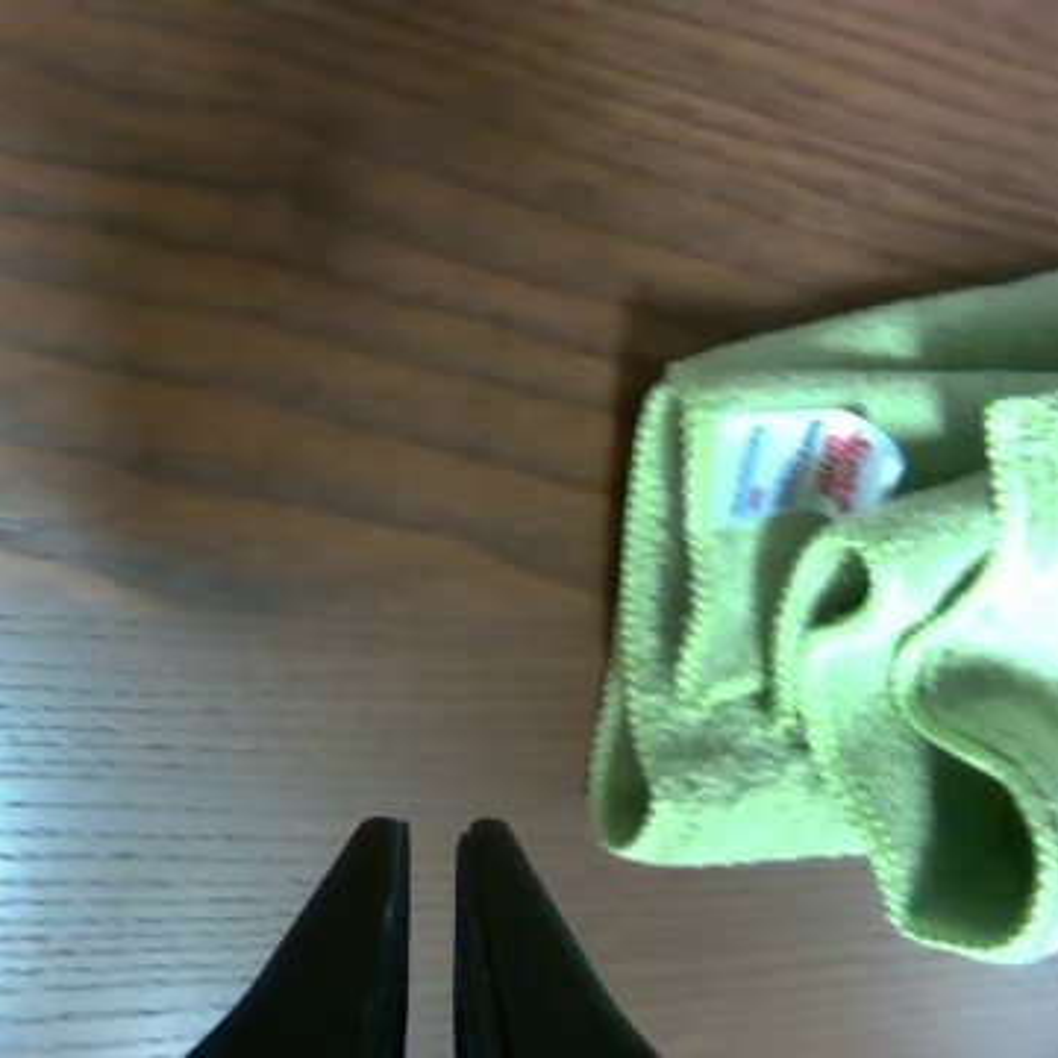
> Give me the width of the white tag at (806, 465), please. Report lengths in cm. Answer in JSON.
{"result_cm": 1.7}
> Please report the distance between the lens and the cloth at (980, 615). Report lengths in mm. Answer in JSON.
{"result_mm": 171}
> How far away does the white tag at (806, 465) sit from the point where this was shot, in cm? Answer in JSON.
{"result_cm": 16.3}
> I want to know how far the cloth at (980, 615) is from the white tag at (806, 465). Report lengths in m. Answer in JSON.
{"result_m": 0.045}
